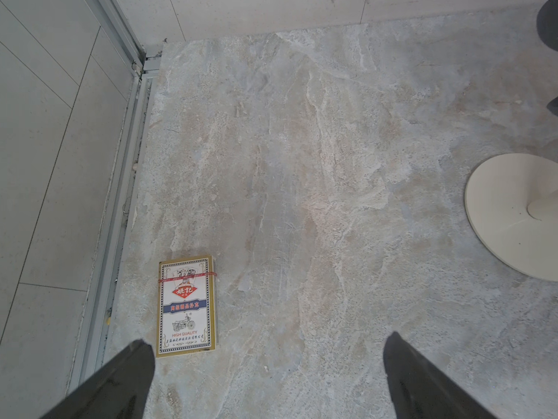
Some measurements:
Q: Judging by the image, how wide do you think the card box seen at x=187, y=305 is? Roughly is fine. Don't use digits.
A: six centimetres
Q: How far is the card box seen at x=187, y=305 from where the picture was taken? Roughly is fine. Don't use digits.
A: twenty-five centimetres
